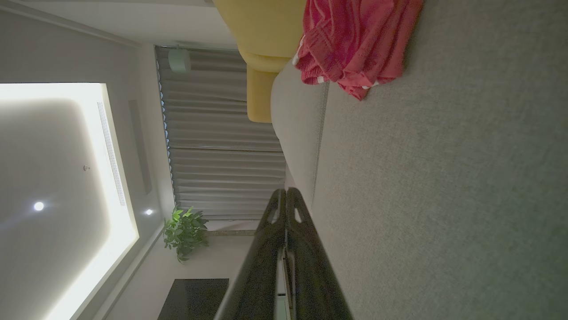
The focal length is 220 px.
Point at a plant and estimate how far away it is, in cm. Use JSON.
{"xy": [184, 227], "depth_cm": 332.7}
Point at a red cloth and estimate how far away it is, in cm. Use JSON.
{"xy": [357, 30], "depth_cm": 17.9}
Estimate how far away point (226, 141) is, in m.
3.77
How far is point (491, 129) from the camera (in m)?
0.11
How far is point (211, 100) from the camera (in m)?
3.52
